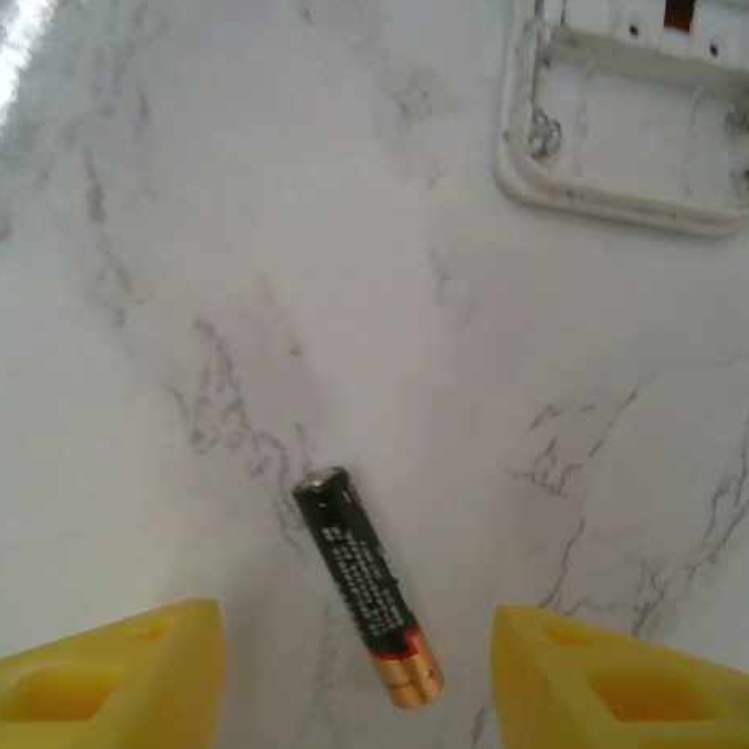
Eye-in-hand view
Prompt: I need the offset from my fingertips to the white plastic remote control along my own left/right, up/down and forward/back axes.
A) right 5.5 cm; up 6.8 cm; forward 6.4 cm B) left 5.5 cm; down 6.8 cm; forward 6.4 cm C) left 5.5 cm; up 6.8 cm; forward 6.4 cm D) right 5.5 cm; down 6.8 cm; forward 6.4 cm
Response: A

